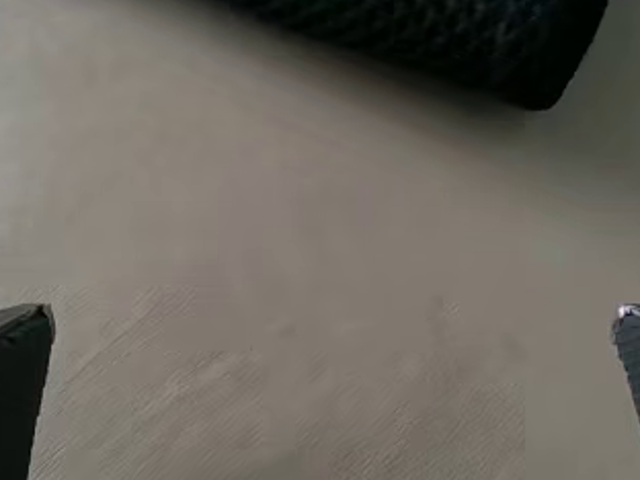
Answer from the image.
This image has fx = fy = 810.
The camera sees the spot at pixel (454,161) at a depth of 16 centimetres.
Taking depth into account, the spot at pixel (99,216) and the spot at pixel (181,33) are 5 centimetres apart.
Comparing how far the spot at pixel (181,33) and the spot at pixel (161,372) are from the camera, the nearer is the spot at pixel (161,372).
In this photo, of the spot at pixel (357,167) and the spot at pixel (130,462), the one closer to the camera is the spot at pixel (130,462).
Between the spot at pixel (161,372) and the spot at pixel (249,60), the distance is 7 centimetres.
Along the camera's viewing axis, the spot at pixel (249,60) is 17 centimetres out.
